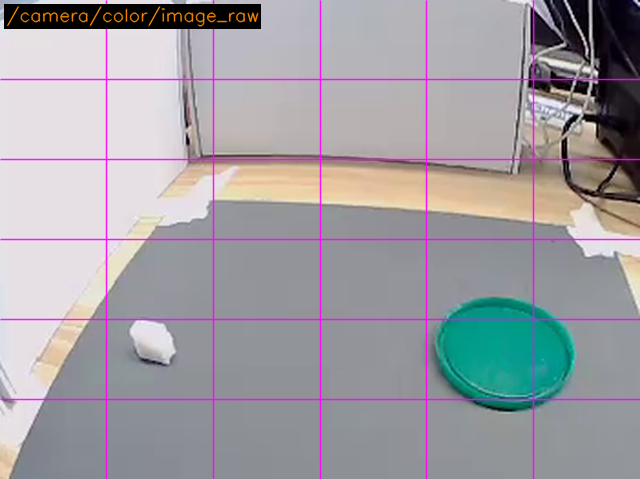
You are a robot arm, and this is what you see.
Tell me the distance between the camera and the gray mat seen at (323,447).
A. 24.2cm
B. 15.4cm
A
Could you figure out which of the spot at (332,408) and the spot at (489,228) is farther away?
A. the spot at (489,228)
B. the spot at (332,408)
A
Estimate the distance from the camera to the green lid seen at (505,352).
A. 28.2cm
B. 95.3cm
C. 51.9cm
A
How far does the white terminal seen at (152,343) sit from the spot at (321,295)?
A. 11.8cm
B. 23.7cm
A
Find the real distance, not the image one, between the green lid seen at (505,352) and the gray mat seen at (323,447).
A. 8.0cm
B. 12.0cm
B
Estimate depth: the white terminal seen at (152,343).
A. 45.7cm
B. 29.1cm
B
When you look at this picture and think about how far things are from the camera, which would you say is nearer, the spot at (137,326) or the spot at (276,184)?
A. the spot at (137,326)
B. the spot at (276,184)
A
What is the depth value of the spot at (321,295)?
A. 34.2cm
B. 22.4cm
A
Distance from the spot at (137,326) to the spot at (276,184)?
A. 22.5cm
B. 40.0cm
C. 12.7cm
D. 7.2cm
A
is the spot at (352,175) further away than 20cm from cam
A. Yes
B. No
A
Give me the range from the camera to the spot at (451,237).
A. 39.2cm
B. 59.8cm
A
